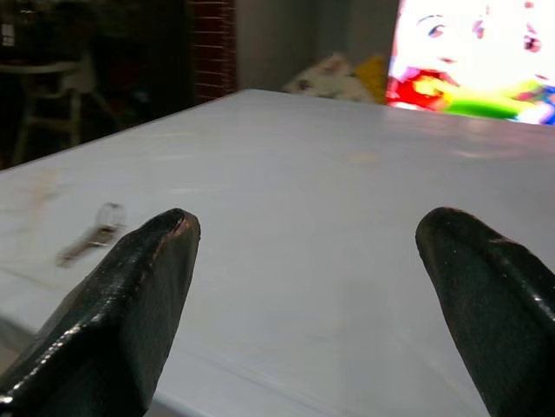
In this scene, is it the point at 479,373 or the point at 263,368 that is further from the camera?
the point at 263,368

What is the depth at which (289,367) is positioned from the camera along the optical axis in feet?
0.657

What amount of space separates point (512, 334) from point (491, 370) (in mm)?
12

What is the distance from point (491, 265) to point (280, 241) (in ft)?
0.801

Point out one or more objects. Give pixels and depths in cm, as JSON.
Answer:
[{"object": "keys", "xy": [91, 235], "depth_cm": 30.9}]

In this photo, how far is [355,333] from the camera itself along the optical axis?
22.2cm

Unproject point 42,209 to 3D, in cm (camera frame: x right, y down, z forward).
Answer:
(-23.7, 0.6, 35.3)

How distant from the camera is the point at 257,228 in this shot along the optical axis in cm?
33.0

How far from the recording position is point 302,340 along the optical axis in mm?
217

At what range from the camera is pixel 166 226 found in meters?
0.082

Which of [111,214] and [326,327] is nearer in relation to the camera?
[326,327]

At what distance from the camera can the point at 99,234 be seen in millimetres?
310

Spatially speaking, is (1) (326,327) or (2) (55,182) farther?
(2) (55,182)

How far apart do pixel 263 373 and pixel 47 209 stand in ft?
0.943

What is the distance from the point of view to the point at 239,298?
0.247m

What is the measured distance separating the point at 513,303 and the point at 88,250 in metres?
0.305

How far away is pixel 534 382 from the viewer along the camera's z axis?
0.061 m

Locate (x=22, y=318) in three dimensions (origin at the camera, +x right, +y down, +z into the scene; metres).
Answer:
(-0.168, 0.076, 0.232)
